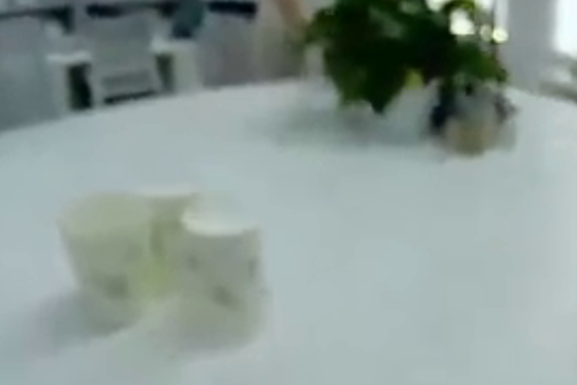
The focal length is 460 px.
**State whether the white paper cup at (x=107, y=227) lies to the right or left of the green plant at (x=383, y=43) as seen in the image.**
left

**Quick one: is the green plant at (x=383, y=43) closer to the lens than the white paper cup at (x=107, y=227), or farther?**
farther

**Quick one: in the image, is the white paper cup at (x=107, y=227) down or up from the green plant at (x=383, y=43)?**
down

